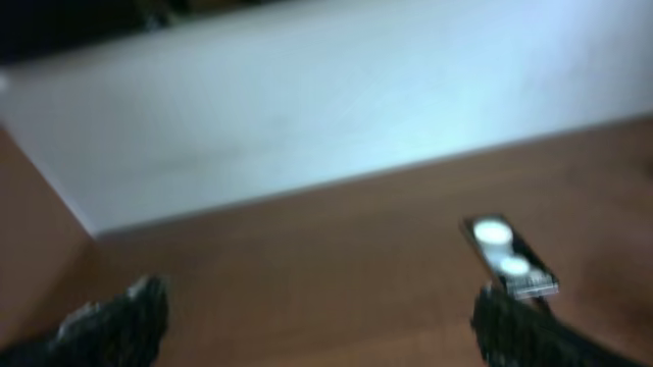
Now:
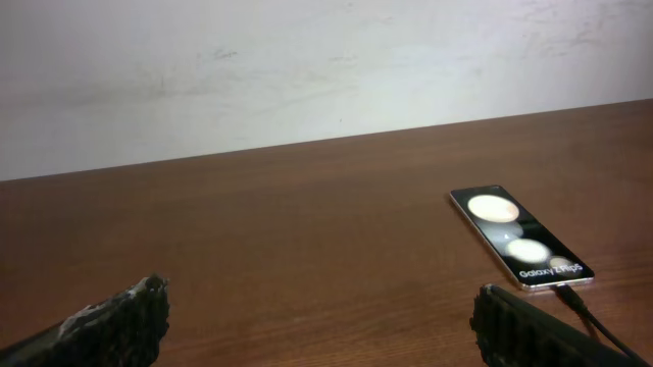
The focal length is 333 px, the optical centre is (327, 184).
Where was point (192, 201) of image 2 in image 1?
[267, 235]
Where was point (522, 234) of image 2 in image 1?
[512, 253]
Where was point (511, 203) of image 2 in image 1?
[508, 227]
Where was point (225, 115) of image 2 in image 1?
[282, 163]
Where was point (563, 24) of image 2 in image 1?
[557, 61]
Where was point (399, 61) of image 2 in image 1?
[416, 108]
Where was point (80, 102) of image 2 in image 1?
[176, 164]
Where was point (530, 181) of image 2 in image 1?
[526, 206]
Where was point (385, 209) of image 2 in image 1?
[410, 236]
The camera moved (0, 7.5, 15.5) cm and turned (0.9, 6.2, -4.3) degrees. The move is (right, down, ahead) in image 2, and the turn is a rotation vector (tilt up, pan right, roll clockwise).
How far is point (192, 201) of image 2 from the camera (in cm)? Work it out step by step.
Same point in image 1: (267, 235)
Lens distortion: small
Without the rotation = (267, 235) rotated by (-0.9, -6.2, 4.3) degrees = (225, 236)
Parallax in y = 236 − 201 = 35 px
Pixels from centre = 236 − 184 = 52 px
Depth = (focal length × move down − pixels from centre × move ahead) ÷ parallax = (333 × 7.5 − 52 × 15.5) ÷ 35 = (2497.5 − 806) ÷ 35 = 1691.5 ÷ 35 = 48.3 cm
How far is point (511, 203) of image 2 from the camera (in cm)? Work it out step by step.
Same point in image 1: (508, 227)
Lens distortion: small
Without the rotation = (508, 227) rotated by (-0.9, -6.2, 4.3) degrees = (460, 242)
Parallax in x = 460 − 511 = -51 px
Pixels from centre = 460 − 327 = 133 px
Depth = (focal length × move right − pixels from centre × move ahead) ÷ parallax = (333 × 0 − 133 × 15.5) ÷ (-51) = (0 − 2061.5) ÷ (-51) = -2061.5 ÷ (-51) = 40.4 cm
